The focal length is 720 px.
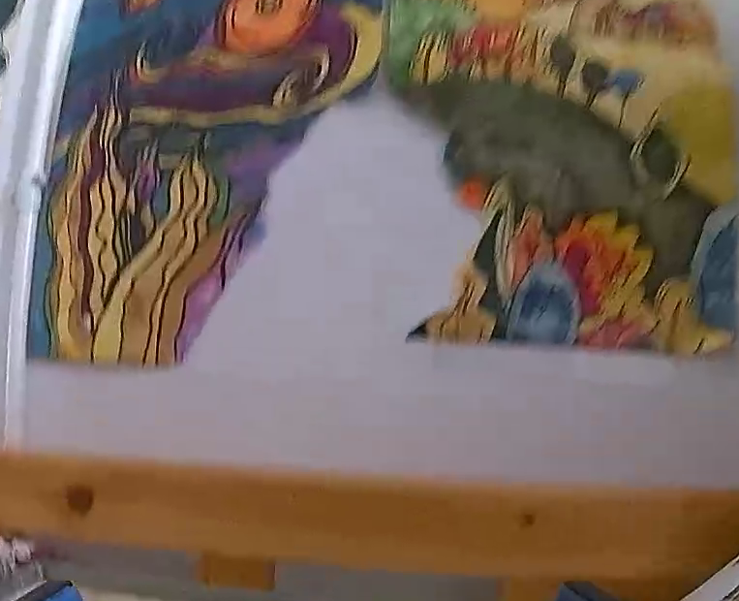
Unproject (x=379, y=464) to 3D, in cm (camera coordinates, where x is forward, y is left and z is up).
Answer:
(48.4, -0.7, -11.1)

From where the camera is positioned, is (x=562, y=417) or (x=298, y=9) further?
(x=298, y=9)

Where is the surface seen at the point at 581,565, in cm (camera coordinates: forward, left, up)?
(39.7, -12.9, -15.4)

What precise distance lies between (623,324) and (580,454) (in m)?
0.09

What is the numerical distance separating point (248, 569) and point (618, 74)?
1.412 ft

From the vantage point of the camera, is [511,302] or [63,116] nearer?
[511,302]

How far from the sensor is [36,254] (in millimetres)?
519

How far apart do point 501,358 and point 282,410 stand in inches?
6.09

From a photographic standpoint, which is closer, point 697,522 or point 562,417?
point 697,522

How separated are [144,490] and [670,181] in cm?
41.9

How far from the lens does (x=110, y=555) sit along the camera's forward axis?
42.4 centimetres

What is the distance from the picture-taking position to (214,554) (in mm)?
419

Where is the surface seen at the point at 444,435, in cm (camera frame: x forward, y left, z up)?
(48.3, -5.1, -9.1)

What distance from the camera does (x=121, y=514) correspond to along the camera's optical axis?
0.43 meters

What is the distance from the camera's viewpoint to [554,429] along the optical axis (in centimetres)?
47.7

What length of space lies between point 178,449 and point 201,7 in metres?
0.34

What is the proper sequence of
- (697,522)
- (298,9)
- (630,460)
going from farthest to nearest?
1. (298,9)
2. (630,460)
3. (697,522)

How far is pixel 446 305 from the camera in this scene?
19.42 inches

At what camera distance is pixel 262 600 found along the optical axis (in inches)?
16.22

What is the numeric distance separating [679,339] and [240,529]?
32.3cm

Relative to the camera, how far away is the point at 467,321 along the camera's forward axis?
1.611ft

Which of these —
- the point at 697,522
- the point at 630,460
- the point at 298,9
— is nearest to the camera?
the point at 697,522

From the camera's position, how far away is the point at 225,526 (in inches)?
16.55
